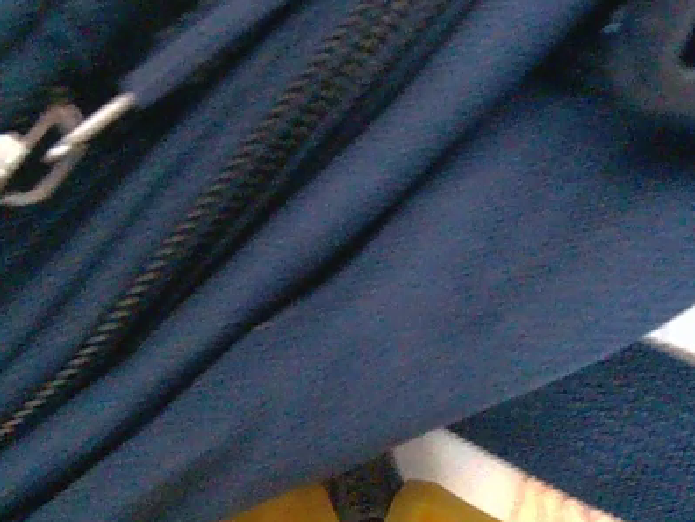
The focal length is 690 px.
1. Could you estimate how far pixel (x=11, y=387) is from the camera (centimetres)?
7 cm
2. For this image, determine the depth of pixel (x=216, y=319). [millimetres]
68 mm
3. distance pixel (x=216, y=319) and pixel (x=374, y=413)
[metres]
0.02 m
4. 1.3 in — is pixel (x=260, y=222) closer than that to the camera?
No
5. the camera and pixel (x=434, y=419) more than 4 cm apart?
Yes
